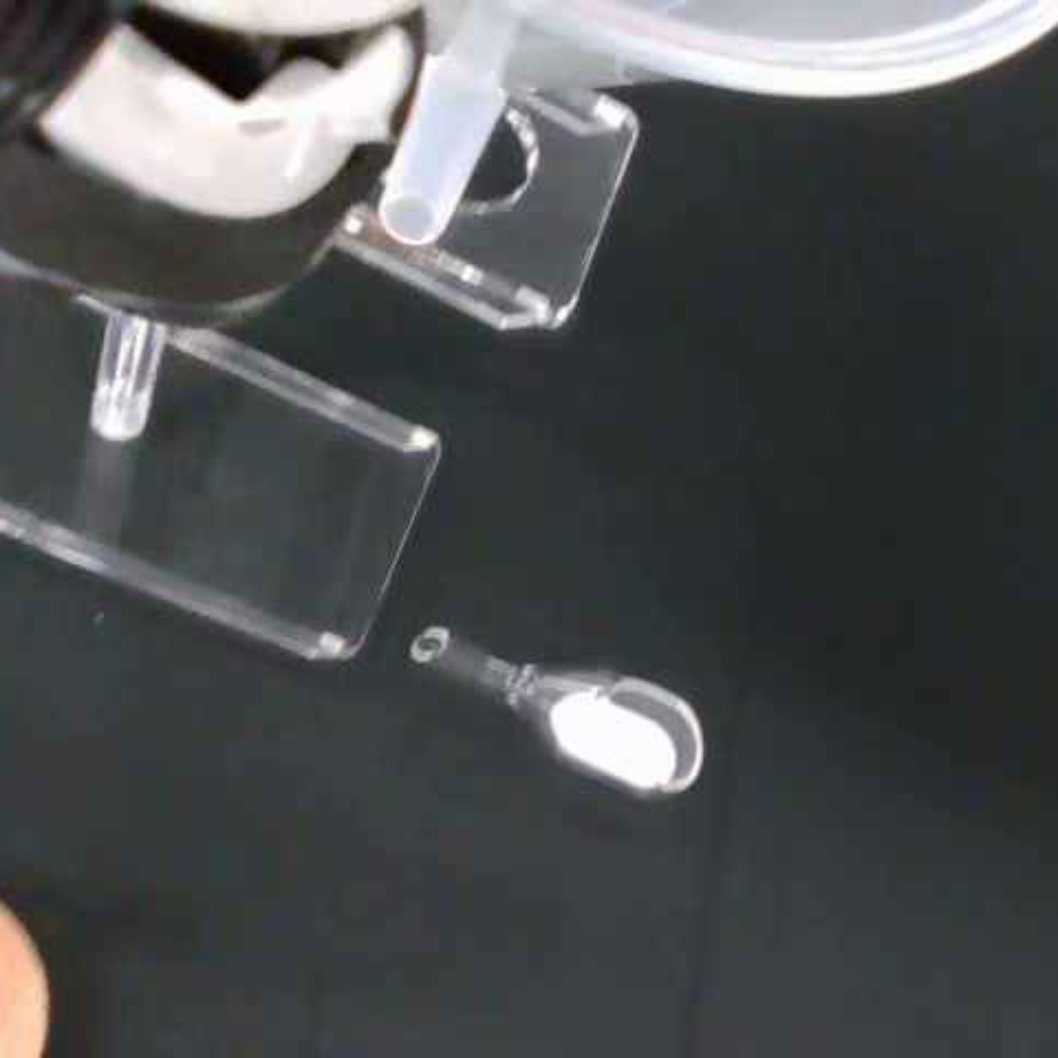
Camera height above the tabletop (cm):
41
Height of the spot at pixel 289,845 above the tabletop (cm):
0
